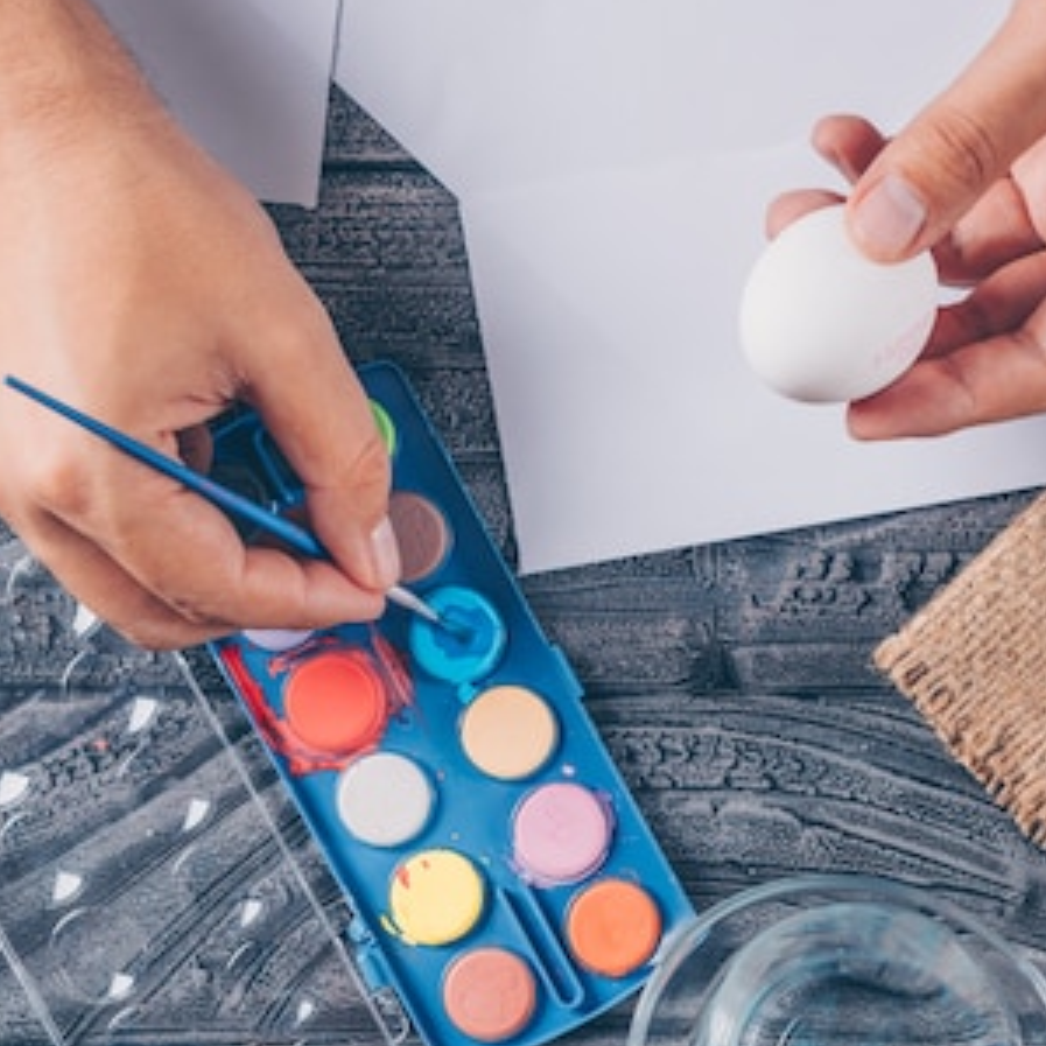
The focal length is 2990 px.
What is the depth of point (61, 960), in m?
0.68
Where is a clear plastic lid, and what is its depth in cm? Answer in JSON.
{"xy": [138, 890], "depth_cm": 68.7}
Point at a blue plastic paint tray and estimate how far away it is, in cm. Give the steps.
Pixel: (453, 771)
Edge pixels: (257, 421), (557, 1030)
Span in pixels = √((557 - 257)² + (1030 - 421)²) = 679 px
Real span ≈ 15.3 cm
Distance = focal length · real span / span in pixels = 2990 · 15.3 / 679 = 67.4 cm
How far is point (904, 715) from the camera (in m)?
0.68
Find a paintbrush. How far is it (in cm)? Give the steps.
Pixel: (215, 495)
Edge pixels: (8, 376), (442, 624)
Span in pixels = √((442 - 8)² + (624 - 376)²) = 500 px
Real span ≈ 10.4 cm
Distance = focal length · real span / span in pixels = 2990 · 10.4 / 500 = 62.2 cm
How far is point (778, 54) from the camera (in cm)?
67.7
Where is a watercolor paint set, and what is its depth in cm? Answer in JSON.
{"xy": [278, 834], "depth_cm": 67.6}
